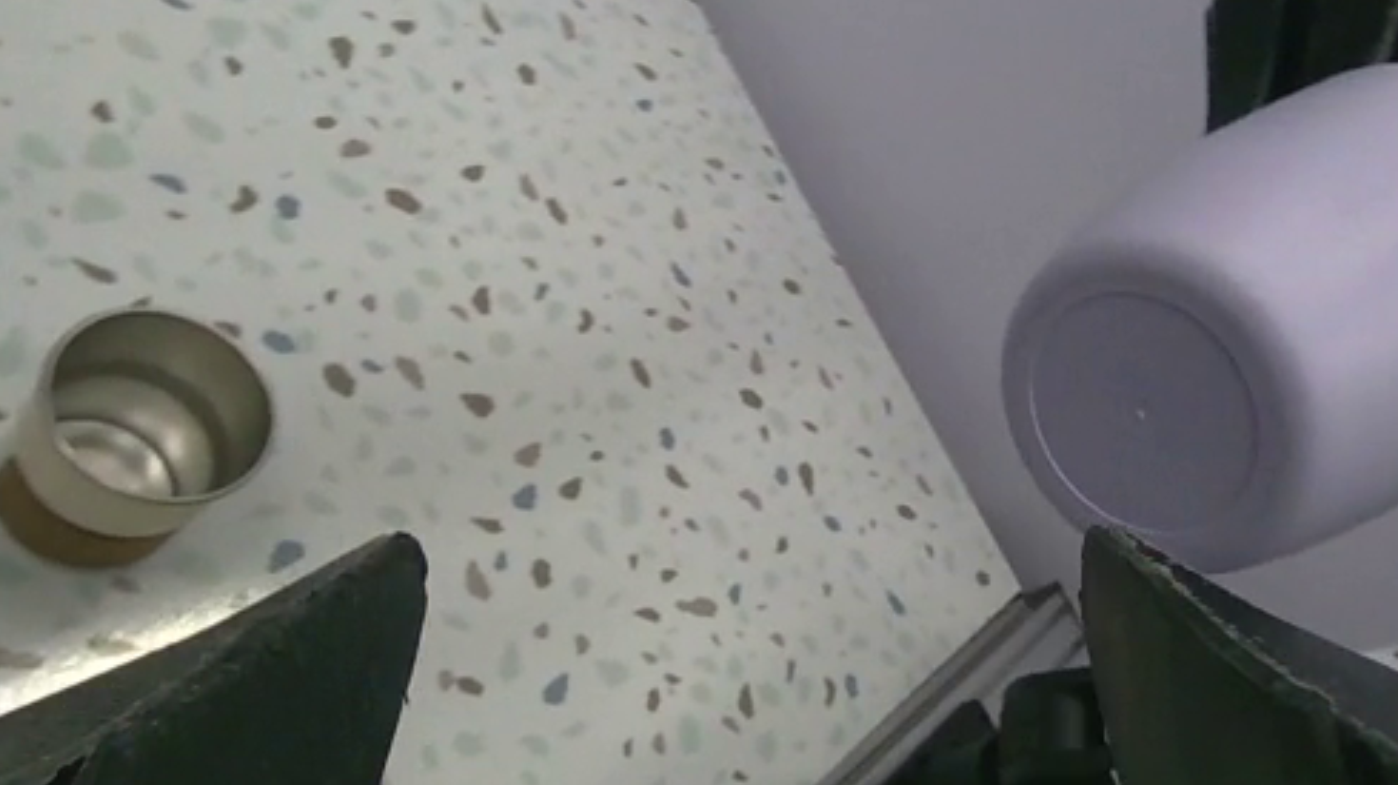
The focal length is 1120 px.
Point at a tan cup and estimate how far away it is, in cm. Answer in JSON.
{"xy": [146, 418], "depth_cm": 44.0}
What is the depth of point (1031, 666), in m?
0.865
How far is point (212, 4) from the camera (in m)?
0.595
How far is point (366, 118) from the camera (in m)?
0.637
